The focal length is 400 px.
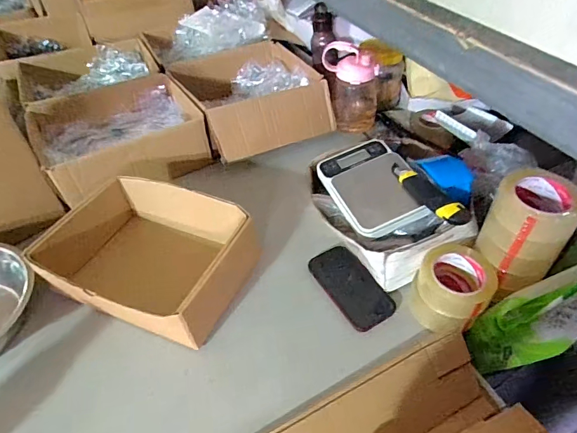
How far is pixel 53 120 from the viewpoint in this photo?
0.937 metres

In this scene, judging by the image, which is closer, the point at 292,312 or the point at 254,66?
the point at 292,312

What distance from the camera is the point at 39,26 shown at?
1311 millimetres

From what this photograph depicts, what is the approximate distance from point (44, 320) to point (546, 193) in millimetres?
802

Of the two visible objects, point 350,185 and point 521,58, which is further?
point 350,185

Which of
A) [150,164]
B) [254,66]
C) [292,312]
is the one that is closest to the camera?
[292,312]

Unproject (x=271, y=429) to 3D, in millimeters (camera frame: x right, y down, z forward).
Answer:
(-22, 282, 538)

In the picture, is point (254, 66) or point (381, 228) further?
point (254, 66)

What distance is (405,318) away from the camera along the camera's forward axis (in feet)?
2.190

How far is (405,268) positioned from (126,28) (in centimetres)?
109.3

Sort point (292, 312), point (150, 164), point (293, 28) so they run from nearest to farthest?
point (292, 312) < point (150, 164) < point (293, 28)

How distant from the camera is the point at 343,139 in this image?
3.344ft

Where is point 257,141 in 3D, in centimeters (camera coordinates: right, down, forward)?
(-6.9, -17.0, 92.8)

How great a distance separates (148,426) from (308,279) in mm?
332

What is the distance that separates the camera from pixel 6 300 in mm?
703

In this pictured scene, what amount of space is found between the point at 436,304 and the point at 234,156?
53.0cm

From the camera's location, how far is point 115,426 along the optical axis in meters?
0.618

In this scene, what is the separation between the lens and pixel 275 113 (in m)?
0.938

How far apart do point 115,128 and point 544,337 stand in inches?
38.30

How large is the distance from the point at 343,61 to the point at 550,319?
0.686 meters

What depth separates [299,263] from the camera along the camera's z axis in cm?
71.8

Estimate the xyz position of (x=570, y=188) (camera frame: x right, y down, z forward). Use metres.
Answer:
(0.404, -0.040, 0.553)

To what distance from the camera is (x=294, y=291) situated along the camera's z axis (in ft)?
2.341
